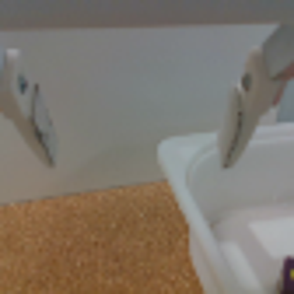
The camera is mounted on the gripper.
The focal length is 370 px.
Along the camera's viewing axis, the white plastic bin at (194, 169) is 36 centimetres out.
